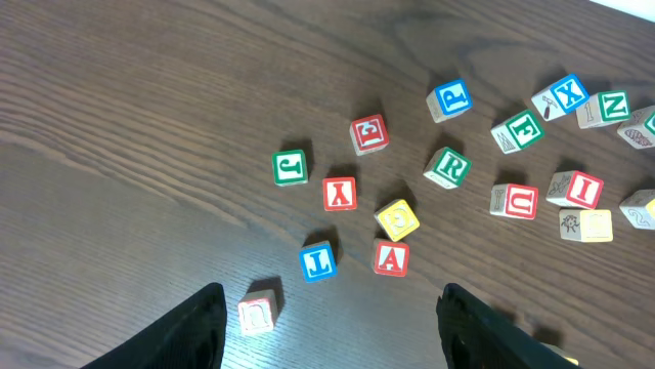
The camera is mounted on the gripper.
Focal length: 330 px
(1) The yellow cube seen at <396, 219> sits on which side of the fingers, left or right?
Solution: right
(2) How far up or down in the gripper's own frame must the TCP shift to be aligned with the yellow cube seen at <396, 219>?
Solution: 95mm down
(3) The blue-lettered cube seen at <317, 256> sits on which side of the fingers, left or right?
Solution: left
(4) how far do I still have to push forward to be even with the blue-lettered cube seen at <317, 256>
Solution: ~178mm
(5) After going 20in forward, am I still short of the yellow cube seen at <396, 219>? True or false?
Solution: false
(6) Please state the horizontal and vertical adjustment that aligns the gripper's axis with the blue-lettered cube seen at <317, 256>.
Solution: 11mm to the left, 124mm down
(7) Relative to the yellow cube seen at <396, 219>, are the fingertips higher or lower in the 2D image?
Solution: lower
